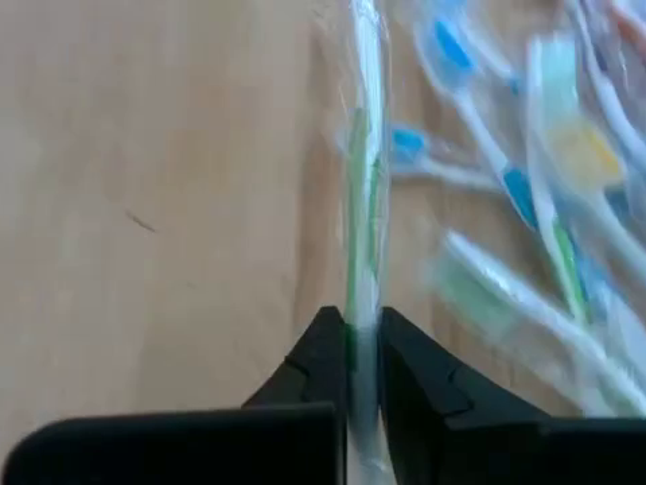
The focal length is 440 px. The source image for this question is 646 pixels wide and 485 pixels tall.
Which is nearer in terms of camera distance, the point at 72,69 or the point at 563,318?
the point at 563,318

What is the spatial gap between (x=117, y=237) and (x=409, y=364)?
0.113 meters

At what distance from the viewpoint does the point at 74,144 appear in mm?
156

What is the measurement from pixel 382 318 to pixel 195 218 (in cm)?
8.3

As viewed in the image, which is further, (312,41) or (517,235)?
(312,41)

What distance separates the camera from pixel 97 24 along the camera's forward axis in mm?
176

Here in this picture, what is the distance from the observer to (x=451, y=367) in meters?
0.074

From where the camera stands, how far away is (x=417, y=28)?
0.192 metres

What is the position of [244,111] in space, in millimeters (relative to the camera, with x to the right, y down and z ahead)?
(-31, -51, 169)

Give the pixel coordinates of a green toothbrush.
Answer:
(360, 202)

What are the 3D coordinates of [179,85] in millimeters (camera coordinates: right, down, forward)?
(-56, -61, 170)

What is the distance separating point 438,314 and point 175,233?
3.70 inches

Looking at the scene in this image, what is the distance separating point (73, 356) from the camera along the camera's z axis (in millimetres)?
132

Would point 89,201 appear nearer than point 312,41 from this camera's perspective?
Yes

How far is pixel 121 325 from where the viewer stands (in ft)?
0.449

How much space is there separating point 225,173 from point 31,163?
0.222ft

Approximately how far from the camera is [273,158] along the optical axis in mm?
163

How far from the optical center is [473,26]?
19.5 cm
